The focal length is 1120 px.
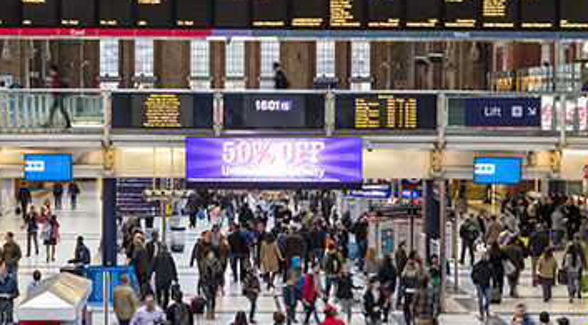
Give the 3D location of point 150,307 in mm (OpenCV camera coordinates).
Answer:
(-2063, 2085, 16204)

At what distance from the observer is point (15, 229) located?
123 ft

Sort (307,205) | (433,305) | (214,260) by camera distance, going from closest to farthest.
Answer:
1. (433,305)
2. (214,260)
3. (307,205)

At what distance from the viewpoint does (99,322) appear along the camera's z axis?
70.7 ft

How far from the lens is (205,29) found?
71.7 feet

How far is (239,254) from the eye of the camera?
949 inches

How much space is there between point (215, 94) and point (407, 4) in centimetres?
429

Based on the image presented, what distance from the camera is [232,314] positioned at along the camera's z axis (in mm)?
21992

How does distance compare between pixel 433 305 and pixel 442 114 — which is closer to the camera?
pixel 433 305

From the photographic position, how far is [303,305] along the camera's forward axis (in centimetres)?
2153

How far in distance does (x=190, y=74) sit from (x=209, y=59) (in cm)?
128

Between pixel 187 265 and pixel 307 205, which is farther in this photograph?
pixel 307 205

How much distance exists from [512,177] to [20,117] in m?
9.32

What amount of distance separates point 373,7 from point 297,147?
11.7 ft

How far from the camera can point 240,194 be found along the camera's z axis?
42.4 m

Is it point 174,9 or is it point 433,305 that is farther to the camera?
point 174,9

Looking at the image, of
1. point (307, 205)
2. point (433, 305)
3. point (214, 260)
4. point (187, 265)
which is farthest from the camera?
point (307, 205)

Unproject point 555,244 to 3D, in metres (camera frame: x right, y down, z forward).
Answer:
(7.34, 2.28, 32.26)

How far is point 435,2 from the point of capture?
2204 cm

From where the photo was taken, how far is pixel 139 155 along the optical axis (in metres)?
21.5

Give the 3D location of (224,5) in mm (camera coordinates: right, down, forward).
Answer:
(-1364, -3057, 21830)

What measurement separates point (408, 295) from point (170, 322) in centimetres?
512

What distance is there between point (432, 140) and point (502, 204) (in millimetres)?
18719
